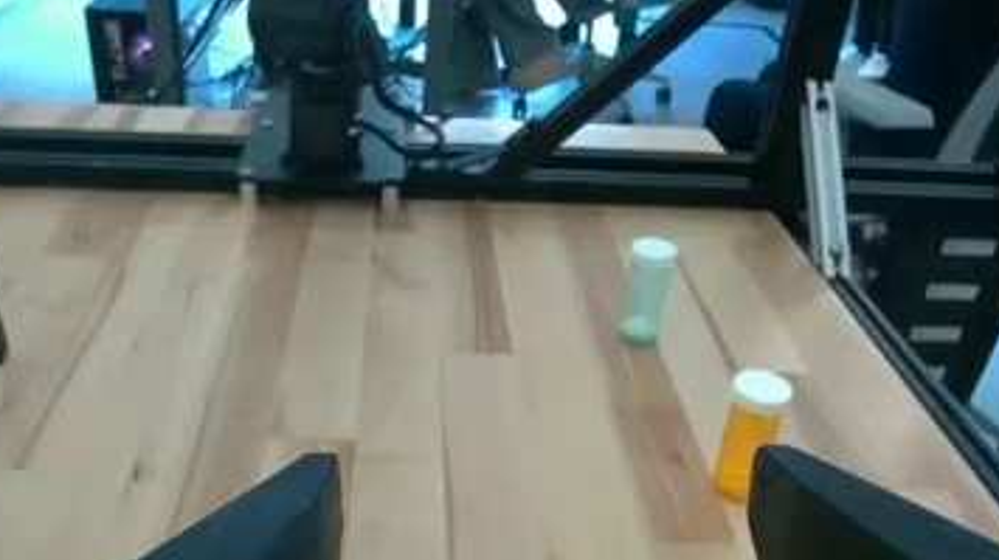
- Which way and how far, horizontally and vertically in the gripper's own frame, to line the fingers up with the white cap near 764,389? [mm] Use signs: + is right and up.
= (128, -112)
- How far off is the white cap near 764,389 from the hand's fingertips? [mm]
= 336
